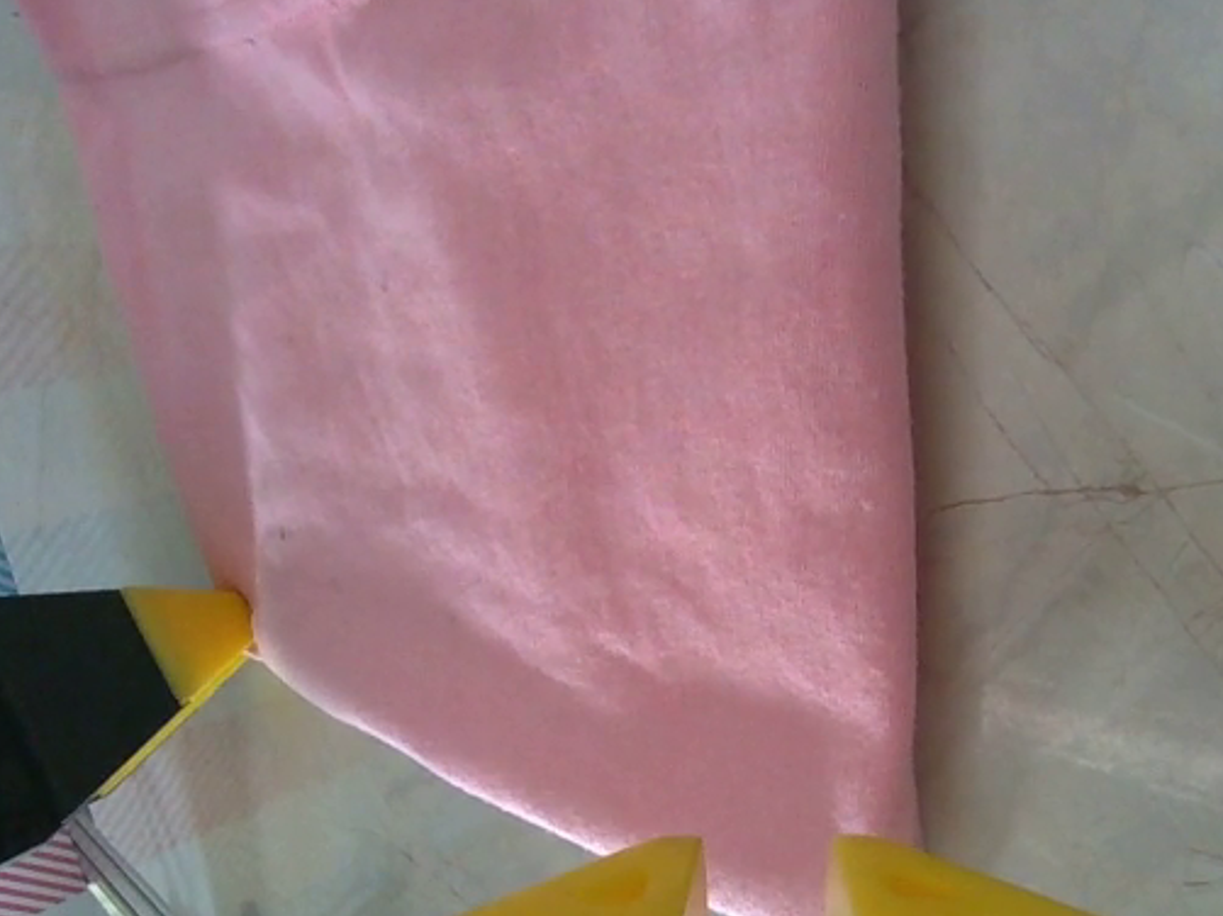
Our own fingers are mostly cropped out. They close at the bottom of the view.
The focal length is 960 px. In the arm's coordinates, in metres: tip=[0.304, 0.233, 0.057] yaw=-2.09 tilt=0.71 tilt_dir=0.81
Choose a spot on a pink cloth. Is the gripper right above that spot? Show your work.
Pink cloth: pixel (503, 235)
Where the gripper would land: (982, 711)
Error right in the picture ≈ -0.092 m
Error up in the picture ≈ 0.060 m
Picture right, in the arm's axes = (cos(yaw), sin(yaw)) = (cos(-2.09), sin(-2.09)) = (-0.496, -0.868)
Picture up, in the arm's axes = (-sin(yaw), cos(yaw)) = (0.868, -0.496)
Move = error right × picture right + error up × picture up = -0.092 × (-0.496, -0.868) + 0.060 × (0.868, -0.496) = (0.098, 0.050) m
Goal = tip + move = (0.304, 0.233) + (0.098, 0.050) = (0.402, 0.283) m
Distance to move = √(0.098² + 0.050²) = 0.110 m
Lined up (within 0.02 m)? 0.110 ≥ 0.02, so no
